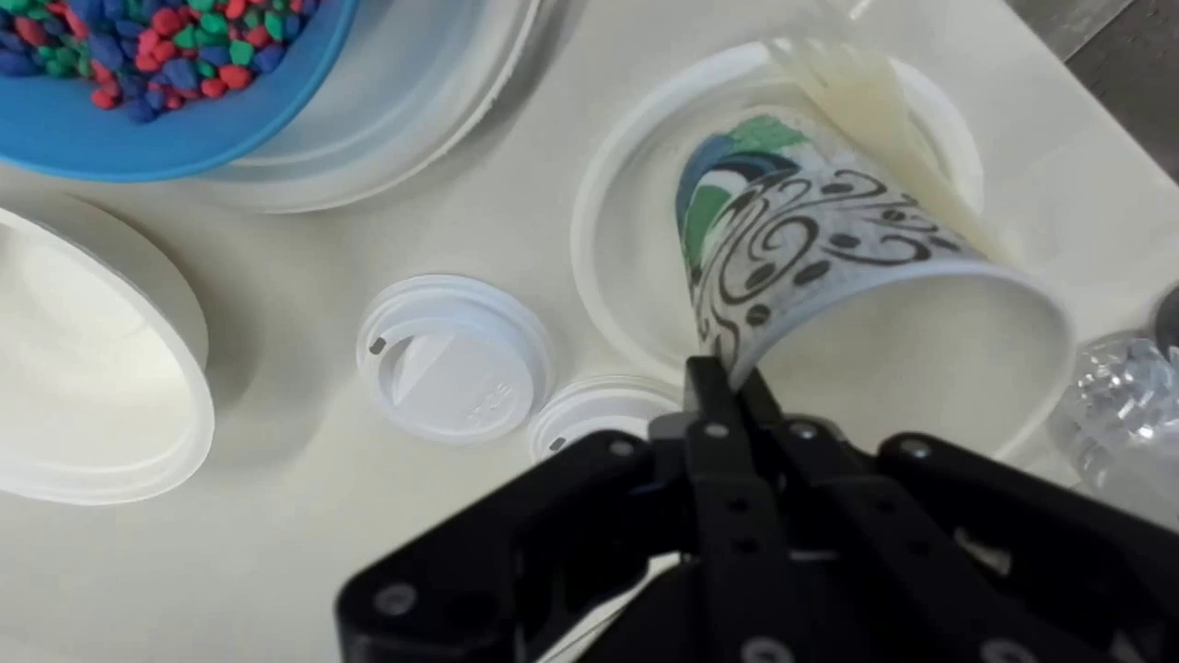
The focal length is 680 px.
how far away is the lids located at [456, 363] from the camera in this shot
Answer in a sentence.
That's 297 mm.
Locate the coffee cup and estimate the distance from the camera (millimetres).
[811, 231], 156 mm
